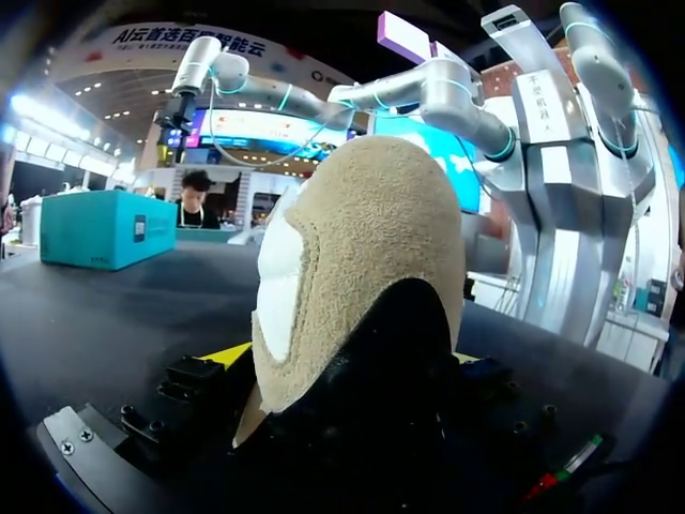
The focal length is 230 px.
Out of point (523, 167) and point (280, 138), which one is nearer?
point (523, 167)

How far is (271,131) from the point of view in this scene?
17.265 ft

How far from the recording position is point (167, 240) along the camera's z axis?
1.645ft

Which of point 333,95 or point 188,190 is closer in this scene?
point 333,95

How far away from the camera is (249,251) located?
2.366 ft

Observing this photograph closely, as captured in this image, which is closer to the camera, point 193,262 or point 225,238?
point 193,262

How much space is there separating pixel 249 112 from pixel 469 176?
598.1 centimetres

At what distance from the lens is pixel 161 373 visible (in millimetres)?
95

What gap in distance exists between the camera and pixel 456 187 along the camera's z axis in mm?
1648

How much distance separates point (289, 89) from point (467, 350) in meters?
0.77

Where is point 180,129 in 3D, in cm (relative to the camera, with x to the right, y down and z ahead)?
(-41.5, -34.4, 39.9)

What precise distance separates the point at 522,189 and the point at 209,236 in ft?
4.14

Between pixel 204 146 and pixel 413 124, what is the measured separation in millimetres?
5464

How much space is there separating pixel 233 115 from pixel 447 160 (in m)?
6.05

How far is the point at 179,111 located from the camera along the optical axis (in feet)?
1.15

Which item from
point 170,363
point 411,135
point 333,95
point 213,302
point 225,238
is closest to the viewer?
point 170,363

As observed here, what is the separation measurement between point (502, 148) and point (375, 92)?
38.2 cm

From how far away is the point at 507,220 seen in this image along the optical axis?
6.094ft

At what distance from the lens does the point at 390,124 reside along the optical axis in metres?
1.49

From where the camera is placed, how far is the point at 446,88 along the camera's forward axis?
0.34 meters

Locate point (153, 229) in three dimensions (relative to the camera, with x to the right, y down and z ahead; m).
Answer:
(-0.446, -0.077, 0.399)

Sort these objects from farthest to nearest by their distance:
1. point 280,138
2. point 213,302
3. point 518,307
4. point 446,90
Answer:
1. point 280,138
2. point 518,307
3. point 446,90
4. point 213,302

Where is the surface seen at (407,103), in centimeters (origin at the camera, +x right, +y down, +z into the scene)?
(17.6, -42.2, 47.7)
